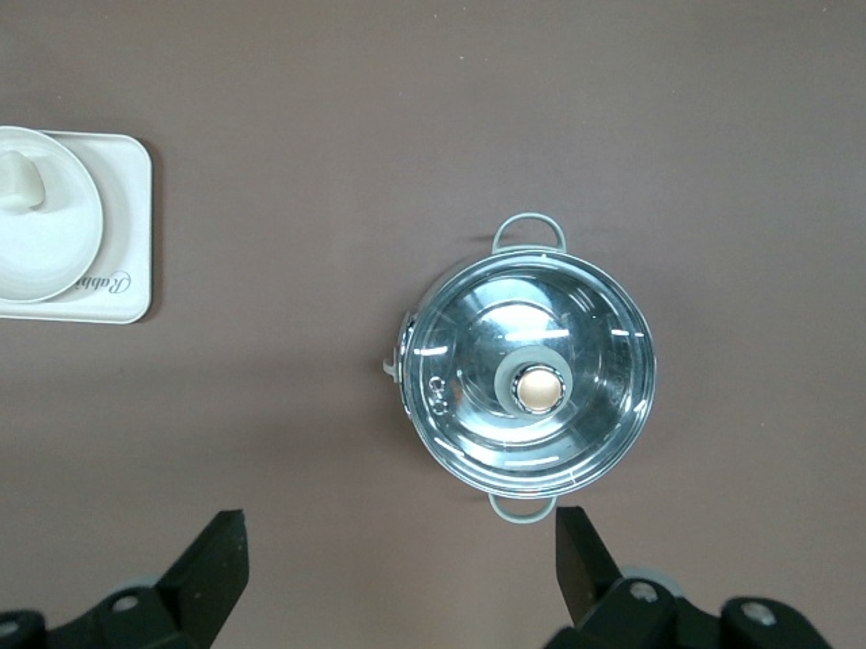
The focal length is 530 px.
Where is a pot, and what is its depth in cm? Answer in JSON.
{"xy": [521, 368], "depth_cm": 45.6}
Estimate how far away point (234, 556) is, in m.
0.140
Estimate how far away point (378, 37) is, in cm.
59.7
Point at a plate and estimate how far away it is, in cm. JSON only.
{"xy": [49, 242], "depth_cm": 61.6}
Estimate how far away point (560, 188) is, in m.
0.610
